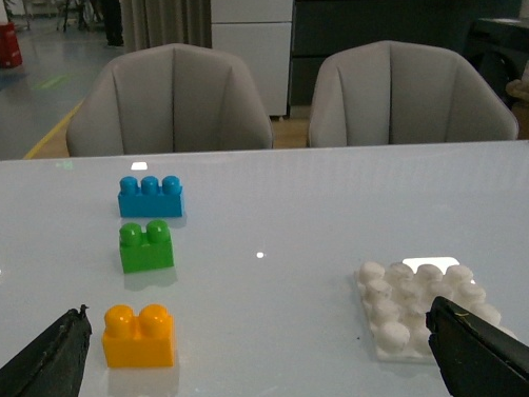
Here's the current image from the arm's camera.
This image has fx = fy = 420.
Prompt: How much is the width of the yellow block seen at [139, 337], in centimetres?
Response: 7 centimetres wide.

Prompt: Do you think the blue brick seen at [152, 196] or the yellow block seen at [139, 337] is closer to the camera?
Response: I'd say the yellow block.

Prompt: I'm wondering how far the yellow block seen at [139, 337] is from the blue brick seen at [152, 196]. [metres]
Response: Somewhere around 0.28 metres.

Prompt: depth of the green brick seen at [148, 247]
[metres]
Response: 0.51 metres.

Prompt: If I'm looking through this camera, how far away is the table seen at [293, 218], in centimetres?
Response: The depth is 63 centimetres.

